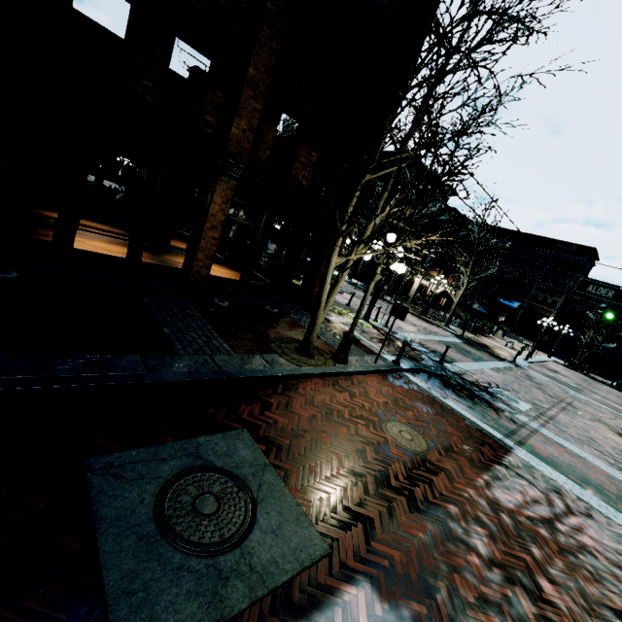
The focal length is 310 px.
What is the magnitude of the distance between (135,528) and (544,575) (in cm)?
524

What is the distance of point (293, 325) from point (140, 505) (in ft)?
24.7

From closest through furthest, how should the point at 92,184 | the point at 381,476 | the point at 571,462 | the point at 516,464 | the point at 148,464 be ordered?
the point at 148,464 < the point at 381,476 < the point at 516,464 < the point at 571,462 < the point at 92,184

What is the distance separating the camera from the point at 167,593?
255 cm

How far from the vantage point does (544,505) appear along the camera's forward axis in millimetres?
5848

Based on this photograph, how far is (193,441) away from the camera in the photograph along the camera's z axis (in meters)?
4.18

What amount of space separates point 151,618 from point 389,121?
7.73 meters

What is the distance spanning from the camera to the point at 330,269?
7.50 meters

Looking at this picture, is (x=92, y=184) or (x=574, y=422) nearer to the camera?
(x=574, y=422)

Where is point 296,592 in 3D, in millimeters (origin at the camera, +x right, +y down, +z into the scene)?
(-132, 2640, 2918)

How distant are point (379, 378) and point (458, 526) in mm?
4626

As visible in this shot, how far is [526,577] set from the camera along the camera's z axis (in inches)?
161

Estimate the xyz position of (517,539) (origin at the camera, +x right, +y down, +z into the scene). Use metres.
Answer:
(3.12, 3.46, 4.70)

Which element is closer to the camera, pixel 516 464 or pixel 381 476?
pixel 381 476

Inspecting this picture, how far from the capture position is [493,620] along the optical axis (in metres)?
3.36

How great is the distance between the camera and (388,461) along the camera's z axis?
5.38 meters

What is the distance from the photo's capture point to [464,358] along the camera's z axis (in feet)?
53.3

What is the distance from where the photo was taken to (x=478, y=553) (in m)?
4.17

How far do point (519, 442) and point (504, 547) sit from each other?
4.70 meters

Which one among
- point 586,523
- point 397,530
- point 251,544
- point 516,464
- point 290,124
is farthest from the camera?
point 290,124

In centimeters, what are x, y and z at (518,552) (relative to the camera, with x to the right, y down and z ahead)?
(297, 346, 445)

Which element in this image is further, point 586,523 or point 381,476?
point 586,523

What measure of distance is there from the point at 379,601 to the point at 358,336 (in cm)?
922
